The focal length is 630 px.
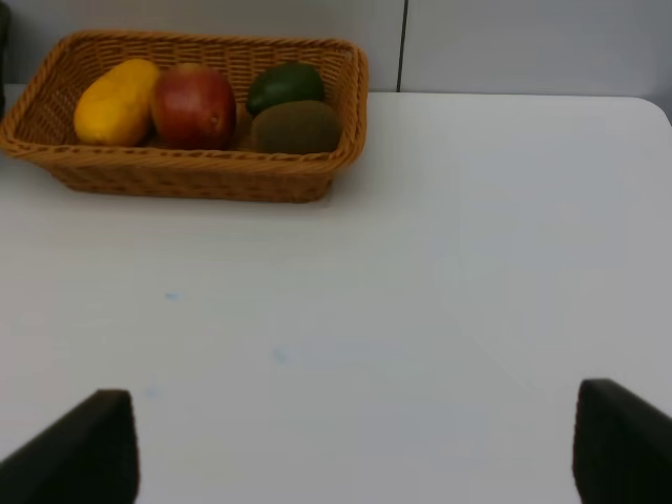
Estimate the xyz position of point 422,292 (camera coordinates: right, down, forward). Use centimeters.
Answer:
(6.8, 2.7, 48.3)

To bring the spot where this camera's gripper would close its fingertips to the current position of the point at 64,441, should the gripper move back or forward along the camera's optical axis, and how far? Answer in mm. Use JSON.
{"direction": "back", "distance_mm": 20}

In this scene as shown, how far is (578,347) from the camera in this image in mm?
449

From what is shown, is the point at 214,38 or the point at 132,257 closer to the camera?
the point at 132,257

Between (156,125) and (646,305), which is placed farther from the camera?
(156,125)

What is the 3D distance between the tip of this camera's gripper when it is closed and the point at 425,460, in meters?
0.29

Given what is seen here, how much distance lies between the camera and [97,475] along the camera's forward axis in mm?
110

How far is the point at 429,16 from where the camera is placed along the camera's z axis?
2.040 ft

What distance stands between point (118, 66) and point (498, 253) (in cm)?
38.6

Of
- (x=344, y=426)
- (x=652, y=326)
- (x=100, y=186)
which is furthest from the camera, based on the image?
(x=100, y=186)

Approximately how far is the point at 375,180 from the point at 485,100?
0.18 meters

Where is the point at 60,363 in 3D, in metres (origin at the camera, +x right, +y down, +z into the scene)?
(-0.187, 0.073, 0.437)

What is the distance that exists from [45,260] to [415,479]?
0.33 m

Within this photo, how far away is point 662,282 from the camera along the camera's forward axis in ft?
1.61

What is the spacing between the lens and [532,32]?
2.064ft

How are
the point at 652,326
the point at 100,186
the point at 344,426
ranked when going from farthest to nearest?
the point at 100,186
the point at 652,326
the point at 344,426

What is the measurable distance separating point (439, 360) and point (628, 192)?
0.26m

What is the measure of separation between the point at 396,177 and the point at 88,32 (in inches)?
13.18

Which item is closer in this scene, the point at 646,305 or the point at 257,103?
the point at 646,305

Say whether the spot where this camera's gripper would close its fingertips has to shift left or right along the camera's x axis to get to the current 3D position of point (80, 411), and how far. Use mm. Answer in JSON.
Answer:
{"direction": "left", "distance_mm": 47}

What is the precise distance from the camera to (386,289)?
486 mm

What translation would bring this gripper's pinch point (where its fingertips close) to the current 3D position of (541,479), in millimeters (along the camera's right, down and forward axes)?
(119, 103, 262)

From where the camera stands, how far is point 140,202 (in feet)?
1.82

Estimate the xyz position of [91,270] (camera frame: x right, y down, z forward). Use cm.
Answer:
(-18.9, 1.1, 49.8)

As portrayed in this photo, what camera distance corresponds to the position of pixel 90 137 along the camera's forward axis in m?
0.54

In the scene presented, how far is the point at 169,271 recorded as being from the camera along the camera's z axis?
0.50 m

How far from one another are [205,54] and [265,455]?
406mm
